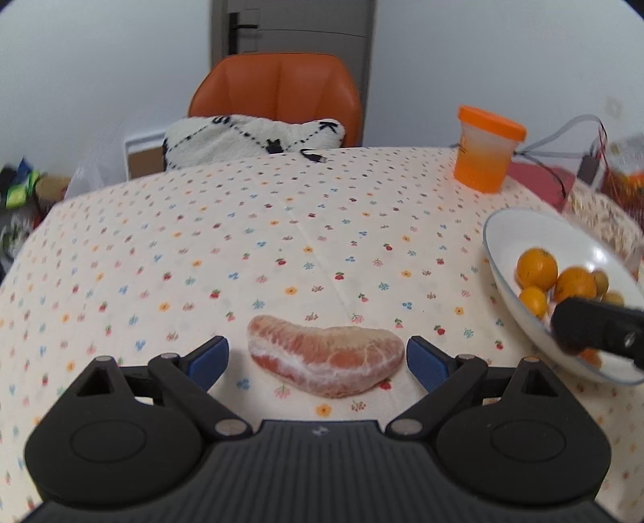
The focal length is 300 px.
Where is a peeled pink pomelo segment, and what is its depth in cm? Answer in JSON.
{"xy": [327, 364], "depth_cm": 13.9}
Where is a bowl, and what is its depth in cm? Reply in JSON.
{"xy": [519, 229], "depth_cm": 24.1}
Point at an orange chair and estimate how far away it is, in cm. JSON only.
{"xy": [278, 97], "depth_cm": 75.6}
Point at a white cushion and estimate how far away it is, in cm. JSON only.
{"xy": [250, 139], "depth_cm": 67.8}
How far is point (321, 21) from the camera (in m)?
1.176
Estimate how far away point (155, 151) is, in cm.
124.0
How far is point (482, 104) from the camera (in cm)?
87.5
